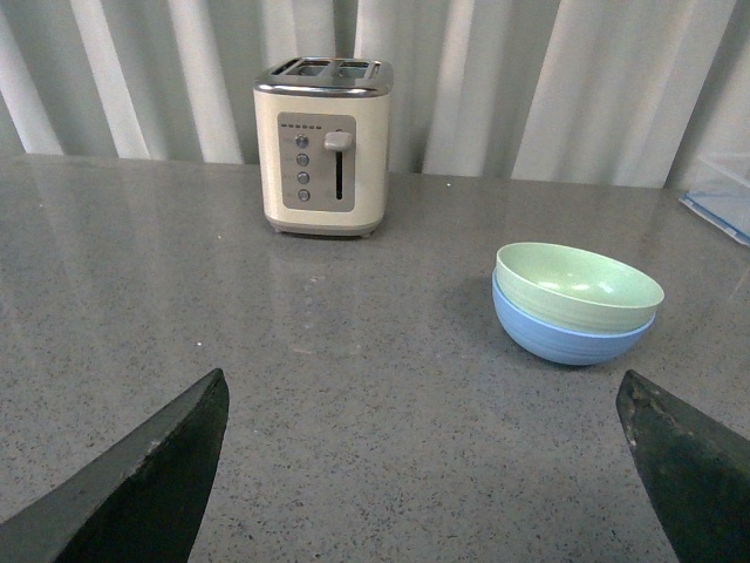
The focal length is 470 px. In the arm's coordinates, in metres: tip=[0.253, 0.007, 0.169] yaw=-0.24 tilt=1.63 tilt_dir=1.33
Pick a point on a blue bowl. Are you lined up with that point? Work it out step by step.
Blue bowl: pixel (553, 343)
Where the gripper would land if it went straight down: below the image
Gap right in the image ≈ 0.135 m
Gap up in the image ≈ 0.223 m
Image right, in the arm's axes = (cos(yaw), sin(yaw)) = (cos(-0.24), sin(-0.24)) = (0.971, -0.238)
Image up, in the arm's axes = (-sin(yaw), cos(yaw)) = (0.238, 0.971)
Move = gap right × image right + gap up × image up = 0.135 × (0.971, -0.238) + 0.223 × (0.238, 0.971) = (0.184, 0.184) m
Target = tip + move = (0.253, 0.007) + (0.184, 0.184) = (0.437, 0.191) m
Length of the move = √(0.184² + 0.184²) = 0.260 m
Lined up (within 0.02 m)? 0.260 ≥ 0.02, so no
